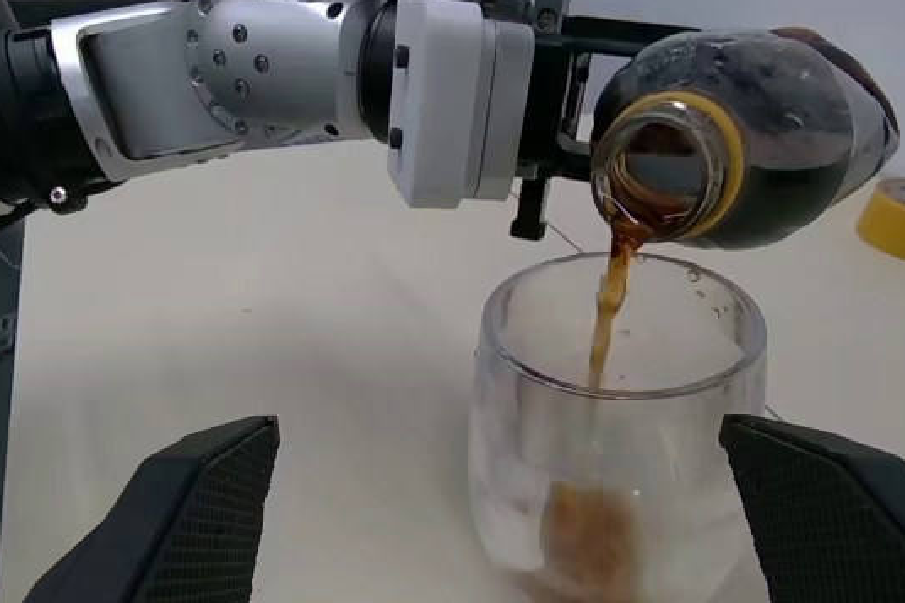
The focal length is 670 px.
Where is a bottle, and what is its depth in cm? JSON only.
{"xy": [731, 135], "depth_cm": 13.6}
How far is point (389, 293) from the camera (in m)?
0.437
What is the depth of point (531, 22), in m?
0.177
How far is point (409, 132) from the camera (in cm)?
18.8
